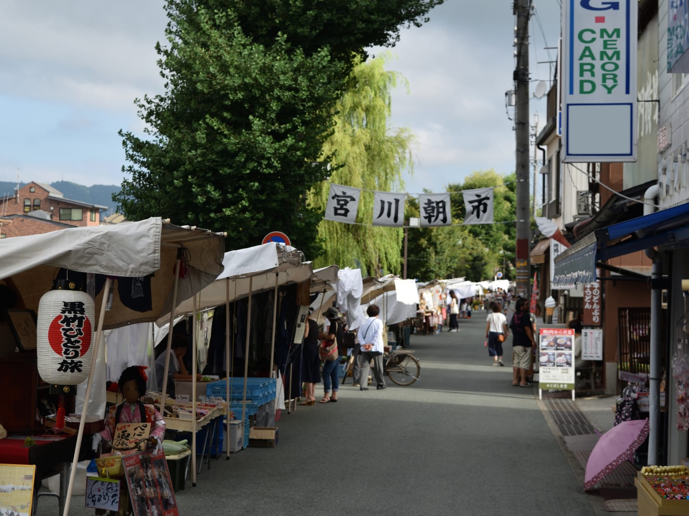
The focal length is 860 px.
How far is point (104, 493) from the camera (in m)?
7.34
